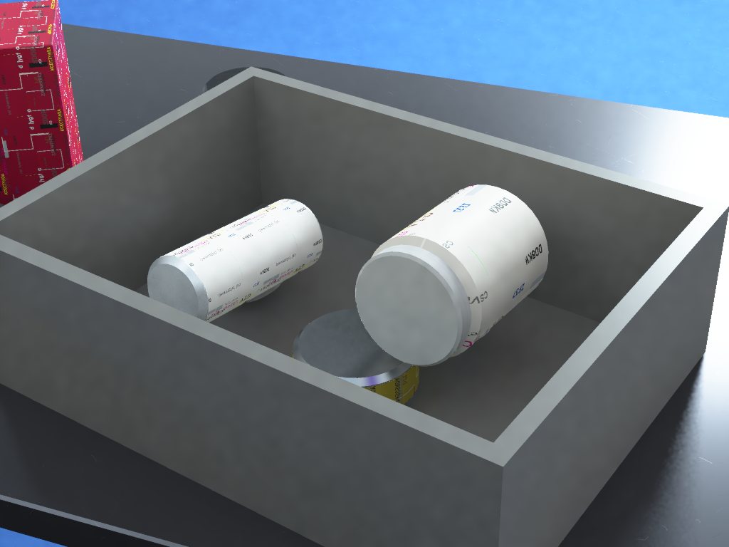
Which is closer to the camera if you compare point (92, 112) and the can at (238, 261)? The closer one is the can at (238, 261).
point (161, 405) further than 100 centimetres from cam No
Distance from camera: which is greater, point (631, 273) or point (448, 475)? I think point (631, 273).
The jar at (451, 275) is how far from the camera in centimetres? It's roughly 76.6 centimetres from the lens.
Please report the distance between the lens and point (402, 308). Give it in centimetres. 78.6 centimetres, roughly.
